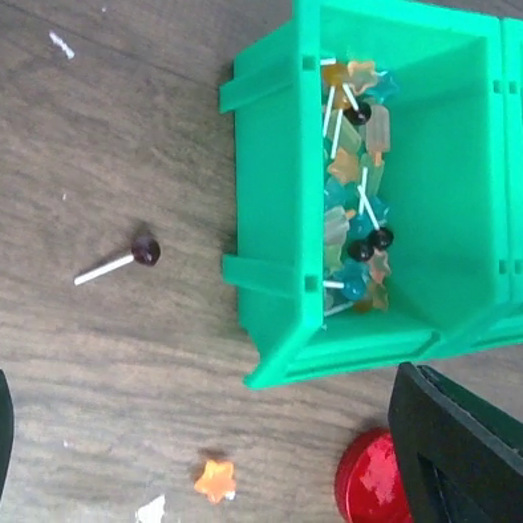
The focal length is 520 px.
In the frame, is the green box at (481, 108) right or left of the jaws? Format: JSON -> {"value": "right"}
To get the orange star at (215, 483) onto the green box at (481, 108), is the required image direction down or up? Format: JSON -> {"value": "up"}
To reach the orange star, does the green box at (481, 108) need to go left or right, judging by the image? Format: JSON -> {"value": "left"}
